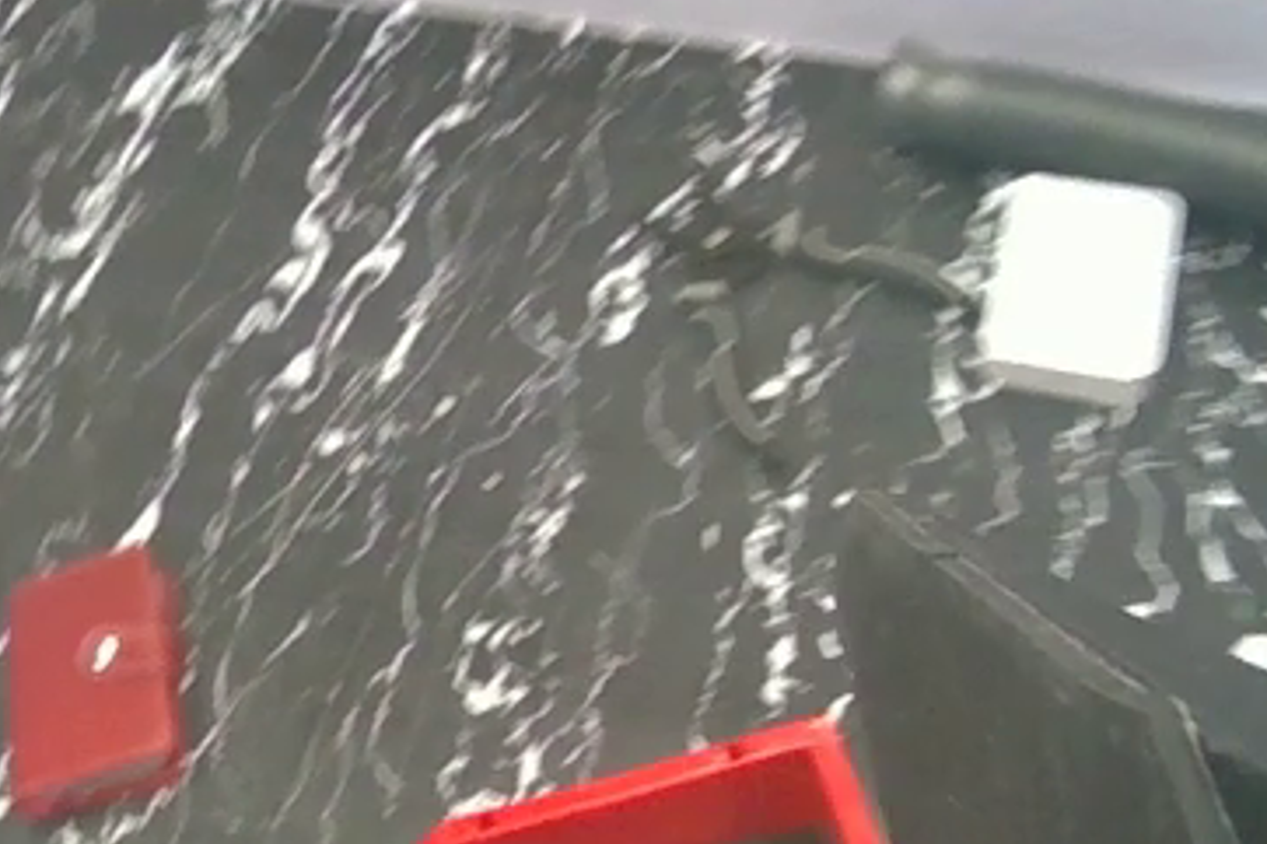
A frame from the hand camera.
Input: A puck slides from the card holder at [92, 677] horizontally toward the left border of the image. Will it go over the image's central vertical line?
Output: no
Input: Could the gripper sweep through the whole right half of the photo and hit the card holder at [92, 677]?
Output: no
